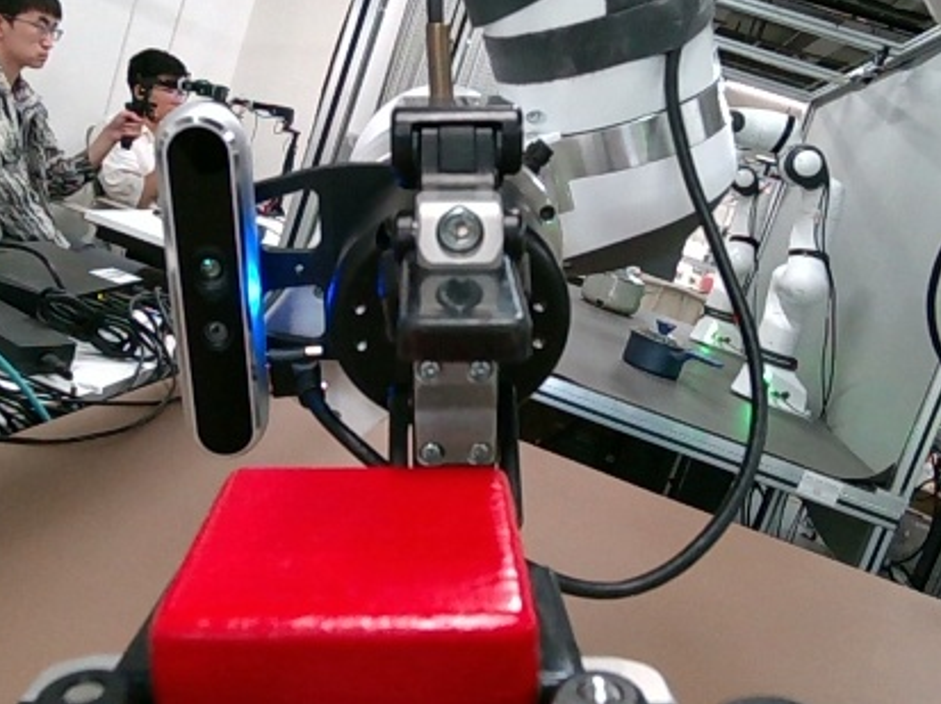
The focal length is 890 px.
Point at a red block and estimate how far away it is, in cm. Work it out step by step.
Location: (345, 639)
Endpoints: (151, 641), (536, 641)
Size in pixels = 536 − 151 = 385 px
True size ≈ 4.7 cm
Distance from the camera = focal length × true size ÷ size in pixels = 890 × 4.7 ÷ 385 = 10.9 cm
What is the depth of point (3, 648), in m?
0.520
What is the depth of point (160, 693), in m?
0.108
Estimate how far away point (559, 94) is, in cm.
38.4
